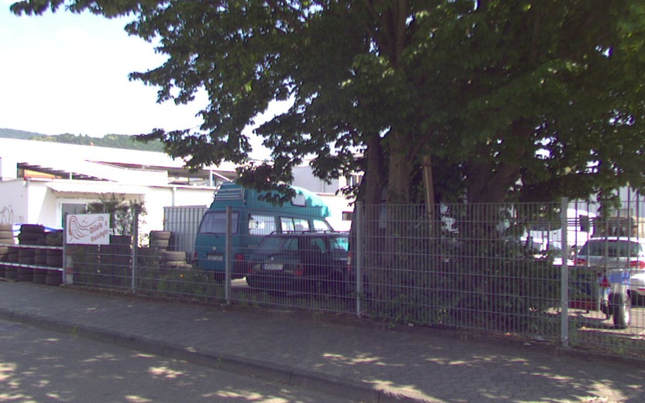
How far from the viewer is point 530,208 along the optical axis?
817cm

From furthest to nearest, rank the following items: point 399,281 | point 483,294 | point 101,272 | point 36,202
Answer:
point 36,202 > point 101,272 > point 483,294 > point 399,281

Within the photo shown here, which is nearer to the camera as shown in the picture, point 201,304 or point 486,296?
point 486,296

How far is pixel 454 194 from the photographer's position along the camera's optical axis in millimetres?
8756

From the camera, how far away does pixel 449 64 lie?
720cm

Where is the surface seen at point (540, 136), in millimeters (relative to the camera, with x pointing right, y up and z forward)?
(2899, 849, 8303)

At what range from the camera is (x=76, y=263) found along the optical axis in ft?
40.1

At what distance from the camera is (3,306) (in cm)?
995

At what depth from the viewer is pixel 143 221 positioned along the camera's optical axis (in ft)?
40.0

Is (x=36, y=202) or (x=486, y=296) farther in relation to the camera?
(x=36, y=202)

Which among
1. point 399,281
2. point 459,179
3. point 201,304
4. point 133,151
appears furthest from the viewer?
point 133,151

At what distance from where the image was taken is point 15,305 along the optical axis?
9985 millimetres

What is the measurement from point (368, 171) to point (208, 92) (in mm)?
4130

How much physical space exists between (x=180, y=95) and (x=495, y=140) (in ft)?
18.3

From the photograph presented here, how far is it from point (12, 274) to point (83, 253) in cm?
339

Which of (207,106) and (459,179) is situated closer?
(459,179)

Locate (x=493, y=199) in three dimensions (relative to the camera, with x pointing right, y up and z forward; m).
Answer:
(2.32, 0.02, 8.45)

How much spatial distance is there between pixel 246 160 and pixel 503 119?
6.29 m

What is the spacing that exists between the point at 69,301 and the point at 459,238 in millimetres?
6848

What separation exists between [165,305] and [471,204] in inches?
203

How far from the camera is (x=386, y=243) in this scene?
8238mm

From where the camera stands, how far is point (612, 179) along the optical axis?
8095 mm

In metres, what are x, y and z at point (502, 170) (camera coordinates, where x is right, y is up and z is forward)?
(2.46, 0.42, 8.50)
